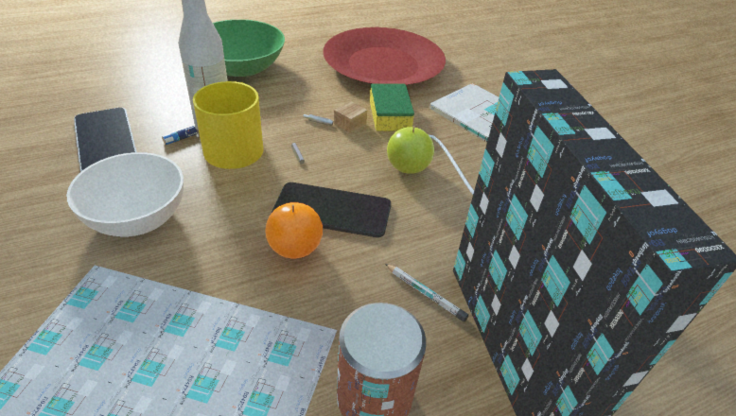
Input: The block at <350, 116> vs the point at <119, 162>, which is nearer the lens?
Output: The point at <119, 162>.
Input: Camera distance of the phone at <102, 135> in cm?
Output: ~77.8 cm.
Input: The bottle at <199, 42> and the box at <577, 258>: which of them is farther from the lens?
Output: The bottle.
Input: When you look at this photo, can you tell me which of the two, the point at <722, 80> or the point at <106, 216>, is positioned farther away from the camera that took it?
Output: The point at <722, 80>.
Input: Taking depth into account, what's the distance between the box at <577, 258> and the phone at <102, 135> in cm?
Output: ~69.6 cm.
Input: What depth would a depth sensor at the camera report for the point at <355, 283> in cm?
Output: ~61.4 cm.
